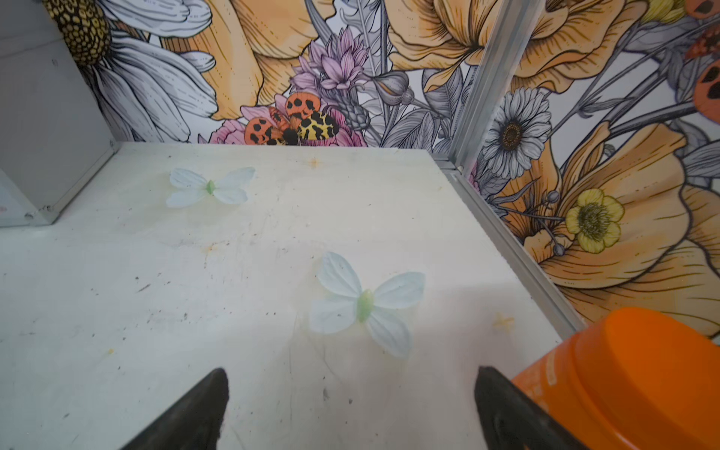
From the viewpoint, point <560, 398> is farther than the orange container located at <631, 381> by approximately 2.5cm.
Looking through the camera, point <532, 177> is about 35.1cm away.
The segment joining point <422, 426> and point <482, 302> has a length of 12.1cm.
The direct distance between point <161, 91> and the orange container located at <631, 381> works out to 51.1cm.
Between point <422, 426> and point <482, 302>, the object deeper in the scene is point <482, 302>.
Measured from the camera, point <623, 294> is 25.4cm away.
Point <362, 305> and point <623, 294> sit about 26.7cm from each other.
